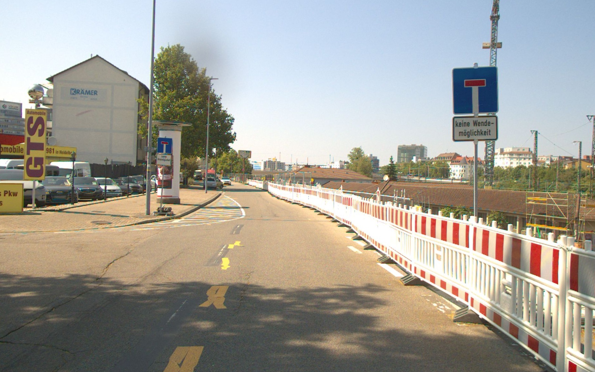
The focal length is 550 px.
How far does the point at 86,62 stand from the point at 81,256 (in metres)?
62.9

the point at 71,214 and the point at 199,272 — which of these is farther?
the point at 71,214

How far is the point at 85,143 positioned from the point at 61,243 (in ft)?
193

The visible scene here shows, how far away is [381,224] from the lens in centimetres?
1134

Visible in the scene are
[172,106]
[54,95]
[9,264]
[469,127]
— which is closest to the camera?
[469,127]

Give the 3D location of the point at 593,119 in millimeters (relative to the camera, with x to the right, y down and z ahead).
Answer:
(41507, -8891, 76942)

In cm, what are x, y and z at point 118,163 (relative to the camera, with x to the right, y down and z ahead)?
(-2229, -270, 6865)

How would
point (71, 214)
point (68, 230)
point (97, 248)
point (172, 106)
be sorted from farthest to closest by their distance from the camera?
point (172, 106), point (71, 214), point (68, 230), point (97, 248)

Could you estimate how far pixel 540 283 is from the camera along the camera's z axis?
453 cm

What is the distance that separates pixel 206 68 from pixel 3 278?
220 ft

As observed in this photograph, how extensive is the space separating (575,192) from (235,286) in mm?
52163

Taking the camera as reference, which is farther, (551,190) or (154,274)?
(551,190)

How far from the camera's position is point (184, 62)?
71.1 m

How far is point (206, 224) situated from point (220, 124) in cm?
5415

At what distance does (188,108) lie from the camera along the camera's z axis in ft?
220

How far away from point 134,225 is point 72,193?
34.7ft

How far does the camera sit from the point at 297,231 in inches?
660

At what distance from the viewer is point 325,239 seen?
14.5m

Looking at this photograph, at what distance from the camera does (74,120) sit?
6784 cm

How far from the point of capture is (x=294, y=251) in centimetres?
1179

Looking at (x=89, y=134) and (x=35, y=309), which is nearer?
(x=35, y=309)

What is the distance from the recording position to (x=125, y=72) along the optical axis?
7038 cm

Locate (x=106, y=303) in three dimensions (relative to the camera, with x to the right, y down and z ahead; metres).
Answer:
(-2.36, 1.38, 6.84)
